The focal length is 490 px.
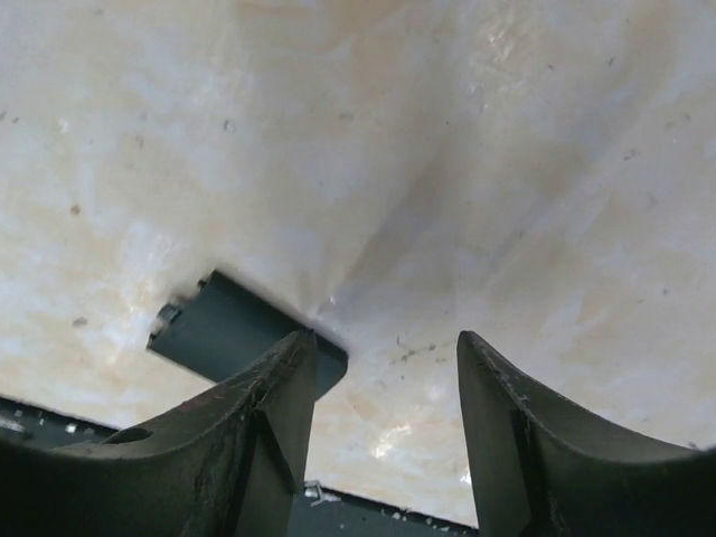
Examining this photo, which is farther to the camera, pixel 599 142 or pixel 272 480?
pixel 599 142

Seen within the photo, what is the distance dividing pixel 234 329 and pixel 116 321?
3.9cm

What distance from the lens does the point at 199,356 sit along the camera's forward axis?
160 mm

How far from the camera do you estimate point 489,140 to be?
0.122 metres

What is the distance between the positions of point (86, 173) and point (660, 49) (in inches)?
5.70

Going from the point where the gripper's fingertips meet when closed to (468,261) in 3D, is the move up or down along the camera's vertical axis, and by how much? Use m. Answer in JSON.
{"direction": "up", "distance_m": 0.024}

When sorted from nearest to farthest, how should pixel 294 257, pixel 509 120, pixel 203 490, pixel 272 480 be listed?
pixel 203 490
pixel 272 480
pixel 509 120
pixel 294 257

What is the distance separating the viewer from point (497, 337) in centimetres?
16.4

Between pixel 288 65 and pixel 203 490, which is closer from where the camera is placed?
pixel 203 490

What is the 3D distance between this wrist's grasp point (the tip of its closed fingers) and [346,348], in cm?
2.2

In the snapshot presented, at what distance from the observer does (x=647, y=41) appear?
107 mm

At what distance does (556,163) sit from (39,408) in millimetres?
196

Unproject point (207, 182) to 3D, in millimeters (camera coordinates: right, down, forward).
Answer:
(-39, -22, 130)

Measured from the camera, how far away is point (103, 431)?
0.630ft

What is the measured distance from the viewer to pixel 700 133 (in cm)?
12.0

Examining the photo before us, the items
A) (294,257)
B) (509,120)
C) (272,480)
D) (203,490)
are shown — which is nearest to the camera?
(203,490)

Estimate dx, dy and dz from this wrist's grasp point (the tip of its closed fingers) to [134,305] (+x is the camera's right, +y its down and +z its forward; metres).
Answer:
(-0.077, -0.010, 0.007)

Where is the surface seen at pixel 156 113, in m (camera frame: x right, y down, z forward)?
(-0.048, -0.037, 0.120)

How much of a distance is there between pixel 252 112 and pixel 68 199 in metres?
0.056

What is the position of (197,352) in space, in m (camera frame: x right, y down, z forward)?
(-0.051, 0.027, 0.159)

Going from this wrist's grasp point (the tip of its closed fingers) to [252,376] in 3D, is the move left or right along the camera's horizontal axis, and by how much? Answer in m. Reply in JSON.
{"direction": "left", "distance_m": 0.030}

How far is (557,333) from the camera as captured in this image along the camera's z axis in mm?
163

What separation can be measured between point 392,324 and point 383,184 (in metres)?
0.051

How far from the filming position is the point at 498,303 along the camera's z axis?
0.507 ft

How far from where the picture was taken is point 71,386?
0.581 ft

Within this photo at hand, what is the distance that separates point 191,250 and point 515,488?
106mm
